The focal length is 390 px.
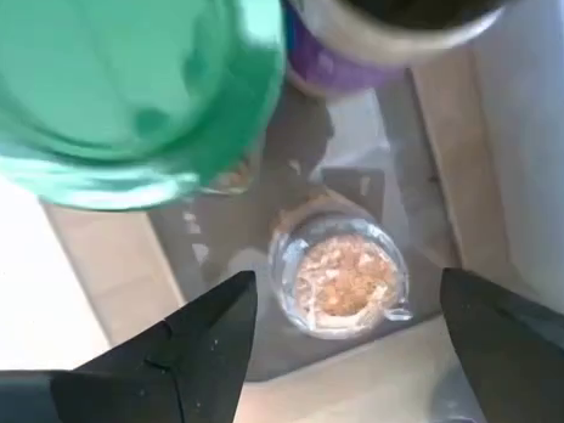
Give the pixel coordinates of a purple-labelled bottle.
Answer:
(360,67)

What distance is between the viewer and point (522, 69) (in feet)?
0.470

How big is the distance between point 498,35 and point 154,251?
6.08 inches

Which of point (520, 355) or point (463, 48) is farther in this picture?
point (463, 48)

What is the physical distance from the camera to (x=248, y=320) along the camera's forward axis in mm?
97

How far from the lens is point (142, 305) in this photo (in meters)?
0.163

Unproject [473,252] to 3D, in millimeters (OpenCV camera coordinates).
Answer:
(83, 18, 166)

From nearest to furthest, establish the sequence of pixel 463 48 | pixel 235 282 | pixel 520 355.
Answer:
1. pixel 520 355
2. pixel 235 282
3. pixel 463 48

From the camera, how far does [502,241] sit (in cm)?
16.5

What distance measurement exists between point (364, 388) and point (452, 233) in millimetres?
81

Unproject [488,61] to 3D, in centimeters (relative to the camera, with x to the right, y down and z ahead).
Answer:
(7.9, -5.8, 14.5)

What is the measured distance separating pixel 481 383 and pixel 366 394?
0.351ft

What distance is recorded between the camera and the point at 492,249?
0.166 m

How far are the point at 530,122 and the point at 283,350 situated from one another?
13.8 cm

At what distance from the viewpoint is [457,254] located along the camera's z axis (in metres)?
0.165

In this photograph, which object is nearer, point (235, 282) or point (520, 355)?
point (520, 355)

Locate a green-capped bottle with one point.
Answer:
(100, 89)

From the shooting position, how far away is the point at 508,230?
0.164m

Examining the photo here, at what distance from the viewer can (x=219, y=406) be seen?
0.256 ft
